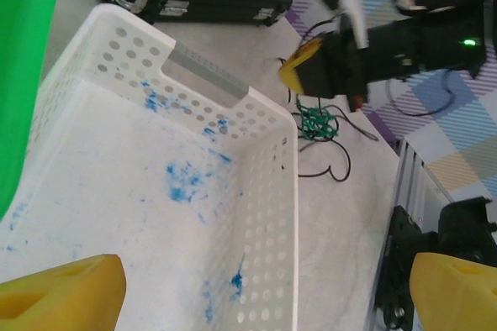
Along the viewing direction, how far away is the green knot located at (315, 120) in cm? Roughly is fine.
46 cm.

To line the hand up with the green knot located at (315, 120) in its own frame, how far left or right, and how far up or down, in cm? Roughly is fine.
Right by 7 cm, down by 10 cm.

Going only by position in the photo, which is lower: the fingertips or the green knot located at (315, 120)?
The fingertips.

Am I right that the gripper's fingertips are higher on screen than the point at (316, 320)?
Yes.

